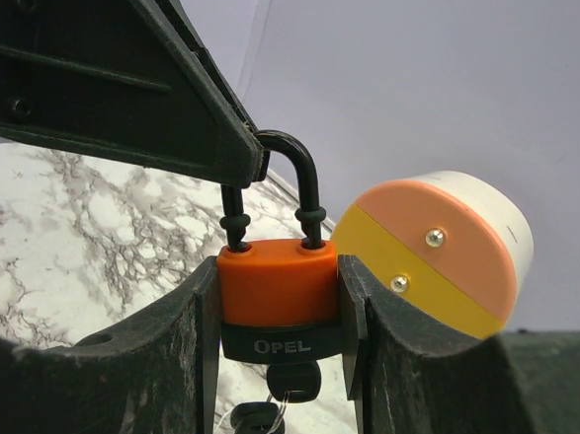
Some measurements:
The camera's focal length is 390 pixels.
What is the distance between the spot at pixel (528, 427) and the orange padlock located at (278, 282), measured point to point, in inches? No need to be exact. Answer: Around 4in.
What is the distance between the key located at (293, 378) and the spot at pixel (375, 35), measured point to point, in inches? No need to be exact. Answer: Around 26in.
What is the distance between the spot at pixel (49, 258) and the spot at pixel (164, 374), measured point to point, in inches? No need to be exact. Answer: Around 19in.
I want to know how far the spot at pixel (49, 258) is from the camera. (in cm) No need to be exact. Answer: I'd say 47cm.
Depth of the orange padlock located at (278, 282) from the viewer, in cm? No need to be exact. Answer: Somewhere near 13cm.
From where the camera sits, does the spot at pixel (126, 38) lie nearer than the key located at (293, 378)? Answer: yes
